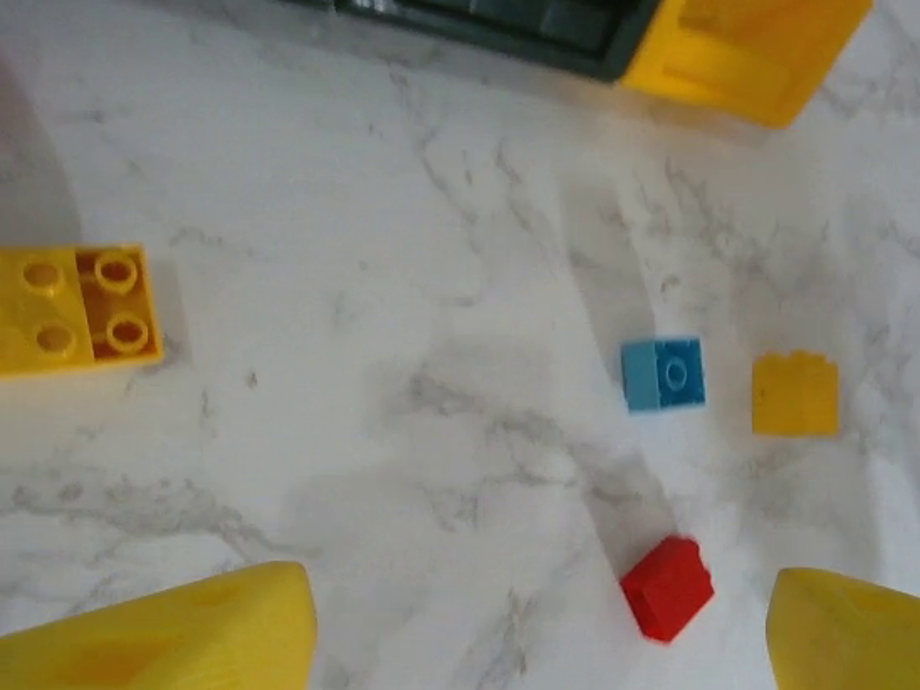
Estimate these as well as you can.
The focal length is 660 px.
- If the aim is to nudge the blue brick at (662, 368) so it ends up further from the yellow lego at (76, 304), should the gripper contact the blue brick at (662, 368) on its right or left side from the camera's perspective?
- Left
- Excluding the object nearer the left edge of the view, which one remains, the blue brick at (662, 368) or the yellow lego at (76, 304)?
- The blue brick
